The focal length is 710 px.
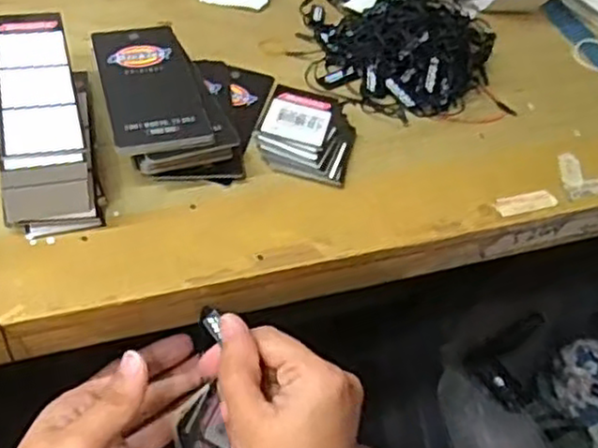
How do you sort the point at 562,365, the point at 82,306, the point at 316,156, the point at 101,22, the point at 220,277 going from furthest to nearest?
the point at 562,365 > the point at 101,22 > the point at 316,156 > the point at 220,277 > the point at 82,306

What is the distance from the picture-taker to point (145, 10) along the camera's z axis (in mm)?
478

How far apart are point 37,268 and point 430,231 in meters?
0.20

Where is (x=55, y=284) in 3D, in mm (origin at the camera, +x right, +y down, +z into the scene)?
(-109, 27, 311)

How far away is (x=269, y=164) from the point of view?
388 millimetres

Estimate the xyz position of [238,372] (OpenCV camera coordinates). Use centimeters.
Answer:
(-2.7, 6.5, 31.3)

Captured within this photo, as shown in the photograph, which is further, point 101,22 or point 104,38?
point 101,22

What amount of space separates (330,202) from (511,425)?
56.5 centimetres

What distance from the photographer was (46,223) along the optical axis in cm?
33.2

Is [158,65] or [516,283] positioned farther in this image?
[516,283]

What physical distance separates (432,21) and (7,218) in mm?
282

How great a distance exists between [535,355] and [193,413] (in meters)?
0.69

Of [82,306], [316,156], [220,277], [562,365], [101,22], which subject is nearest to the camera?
[82,306]

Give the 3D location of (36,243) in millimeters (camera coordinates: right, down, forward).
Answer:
(-124, 9, 324)

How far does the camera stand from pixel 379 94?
0.45 meters

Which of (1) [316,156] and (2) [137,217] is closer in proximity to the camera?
(2) [137,217]

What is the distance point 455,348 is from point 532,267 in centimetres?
13.9

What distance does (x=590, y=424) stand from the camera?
0.91 metres

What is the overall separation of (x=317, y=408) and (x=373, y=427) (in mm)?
768

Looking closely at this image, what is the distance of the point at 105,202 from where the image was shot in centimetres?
34.9

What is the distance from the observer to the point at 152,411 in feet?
1.13

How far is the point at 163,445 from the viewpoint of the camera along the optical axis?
0.34m

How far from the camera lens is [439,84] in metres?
0.45
